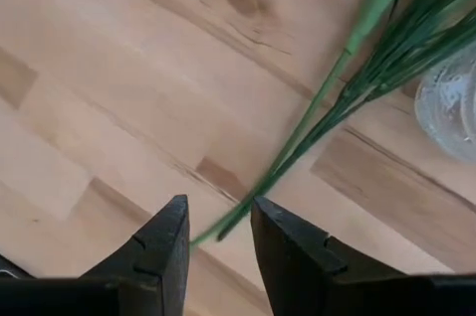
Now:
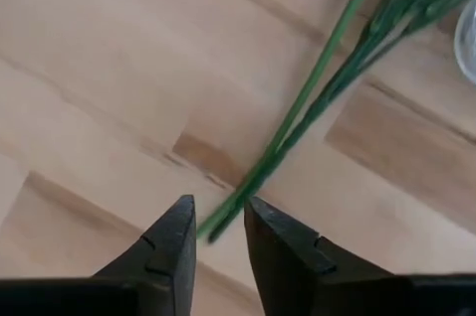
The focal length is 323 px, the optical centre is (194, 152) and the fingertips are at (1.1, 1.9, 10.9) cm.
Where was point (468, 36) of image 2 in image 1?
[421, 99]
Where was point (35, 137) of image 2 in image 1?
[98, 152]
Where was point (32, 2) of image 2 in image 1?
[103, 58]
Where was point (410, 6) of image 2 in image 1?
[373, 80]
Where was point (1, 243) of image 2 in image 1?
[69, 227]
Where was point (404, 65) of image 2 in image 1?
[374, 118]
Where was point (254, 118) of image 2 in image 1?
[256, 151]
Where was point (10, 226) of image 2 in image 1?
[76, 214]
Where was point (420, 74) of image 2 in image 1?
[386, 124]
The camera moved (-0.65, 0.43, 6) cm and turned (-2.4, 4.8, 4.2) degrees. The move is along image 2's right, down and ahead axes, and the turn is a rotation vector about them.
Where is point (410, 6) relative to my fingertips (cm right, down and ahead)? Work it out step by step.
Same point in image 1: (373, 80)
Lens distortion: small
With the camera's turn undone = (373, 80) rotated by (2.4, -4.8, -4.2) degrees = (335, 57)
Parallax in x = 335 − 410 = -75 px
Pixels from centre = 335 − 194 = 141 px
Depth = (focal length × move right − pixels from centre × move ahead) / parallax = (323 × (-0.65) − 141 × 6) / (-75) = (-209.95 − 846) / (-75) = -1055.95 / (-75) = 14.1 cm
Right of the camera ≈ 9.6 cm
Down from the camera ≈ -6.5 cm
Offset = (right, down, depth) − fingertips = (9.6, -6.5, 14.1) − (1.1, 1.9, 10.9) = (8.5, -8.4, 3.2) cm
Would closing now pinch that exact spot? no
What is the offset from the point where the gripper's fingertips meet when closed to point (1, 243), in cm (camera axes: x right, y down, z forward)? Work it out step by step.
Same point in image 1: (69, 227)
Lens distortion: small
With the camera's turn undone = (69, 227) rotated by (2.4, -4.8, -4.2) degrees = (44, 225)
Parallax in x = 44 − 1 = 43 px
Pixels from centre = 44 − 194 = -150 px
Depth = (focal length × move right − pixels from centre × move ahead) / parallax = (323 × (-0.65) − (-150) × 6) / 43 = (-209.95 − (-900)) / 43 = 690.05 / 43 = 16.0 cm
Right of the camera ≈ -9.7 cm
Down from the camera ≈ 4.6 cm
Offset = (right, down, depth) − fingertips = (-9.7, 4.6, 16.0) − (1.1, 1.9, 10.9) = (-10.8, 2.7, 5.1) cm
Would closing now pinch that exact spot? no
